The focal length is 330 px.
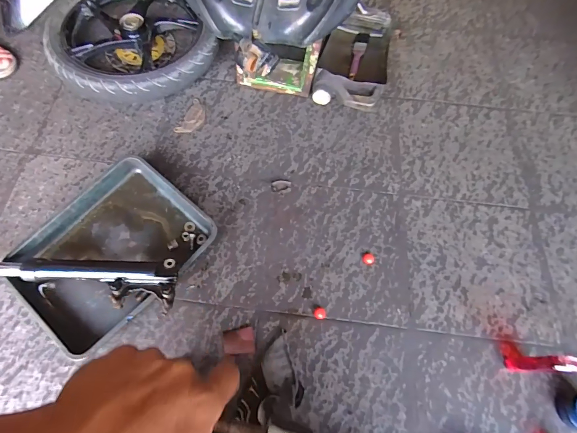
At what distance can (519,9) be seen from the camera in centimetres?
112.8

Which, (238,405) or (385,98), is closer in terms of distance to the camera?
(238,405)

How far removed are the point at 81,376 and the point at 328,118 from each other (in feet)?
2.57

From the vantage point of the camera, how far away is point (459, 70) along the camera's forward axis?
3.204ft

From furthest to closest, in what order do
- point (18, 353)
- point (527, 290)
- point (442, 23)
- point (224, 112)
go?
point (442, 23), point (224, 112), point (527, 290), point (18, 353)

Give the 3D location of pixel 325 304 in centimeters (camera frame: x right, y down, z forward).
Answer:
(7.1, 17.6, 67.5)

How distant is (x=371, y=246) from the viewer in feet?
2.40

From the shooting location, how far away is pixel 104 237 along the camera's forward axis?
67.0 cm

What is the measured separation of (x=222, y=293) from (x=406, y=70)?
2.565 ft

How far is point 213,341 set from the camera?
62.0cm

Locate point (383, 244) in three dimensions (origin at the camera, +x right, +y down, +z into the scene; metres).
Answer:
(0.199, 0.060, 0.736)

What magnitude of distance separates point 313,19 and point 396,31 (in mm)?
481

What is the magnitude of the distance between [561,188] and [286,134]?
659mm

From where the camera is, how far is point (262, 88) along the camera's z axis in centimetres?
87.3

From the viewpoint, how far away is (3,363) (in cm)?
55.8

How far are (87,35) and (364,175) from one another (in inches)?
33.19

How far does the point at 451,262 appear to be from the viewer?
73.6 centimetres

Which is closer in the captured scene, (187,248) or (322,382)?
(322,382)

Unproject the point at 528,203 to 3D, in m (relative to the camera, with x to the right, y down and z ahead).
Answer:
(0.543, -0.030, 0.816)

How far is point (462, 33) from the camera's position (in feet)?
3.40

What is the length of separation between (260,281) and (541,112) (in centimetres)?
87.6

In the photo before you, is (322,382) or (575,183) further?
(575,183)

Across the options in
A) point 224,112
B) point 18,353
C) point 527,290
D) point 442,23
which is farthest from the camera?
point 442,23
